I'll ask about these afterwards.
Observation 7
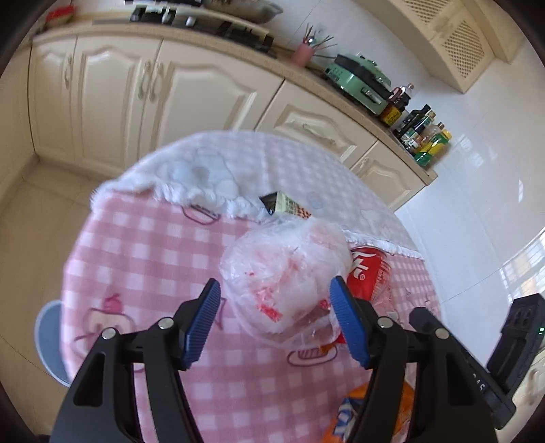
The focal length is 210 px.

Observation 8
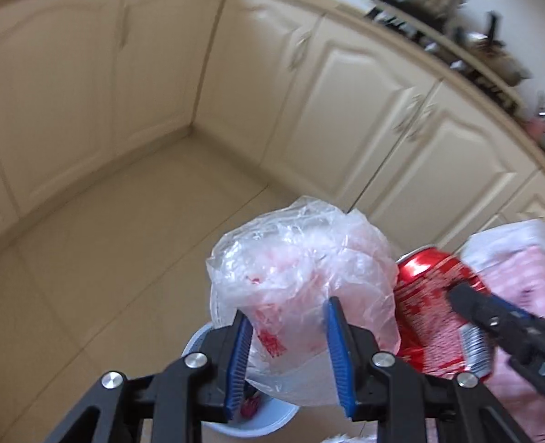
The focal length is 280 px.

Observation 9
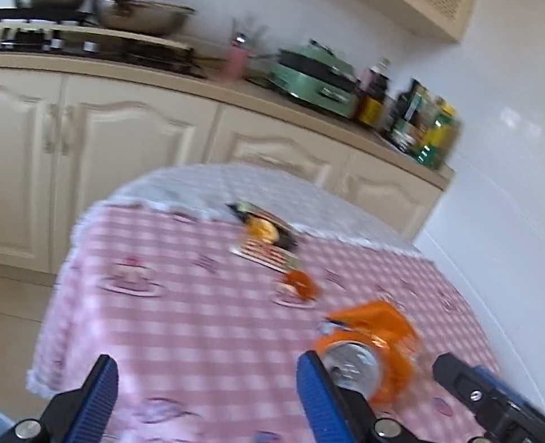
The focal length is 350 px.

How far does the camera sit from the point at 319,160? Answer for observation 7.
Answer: About 14.3 in from the camera.
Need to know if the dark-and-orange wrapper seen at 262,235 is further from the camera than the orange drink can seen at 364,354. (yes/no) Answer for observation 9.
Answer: yes
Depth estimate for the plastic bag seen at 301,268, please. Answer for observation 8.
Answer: Close to 4.7 in.
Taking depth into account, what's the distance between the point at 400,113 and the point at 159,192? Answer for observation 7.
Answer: About 44.1 in.
